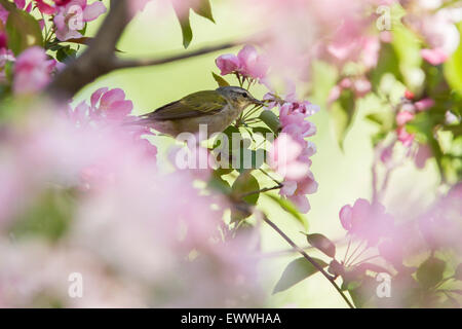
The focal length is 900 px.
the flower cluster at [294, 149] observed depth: 82.3 cm
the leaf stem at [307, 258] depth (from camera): 82.4 cm
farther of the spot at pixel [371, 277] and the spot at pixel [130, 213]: the spot at pixel [371, 277]
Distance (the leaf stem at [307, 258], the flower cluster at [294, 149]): 10.0 cm
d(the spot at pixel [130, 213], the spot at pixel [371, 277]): 35.6 cm
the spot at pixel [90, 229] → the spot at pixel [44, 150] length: 6.0 cm
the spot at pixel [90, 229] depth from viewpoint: 56.0 cm
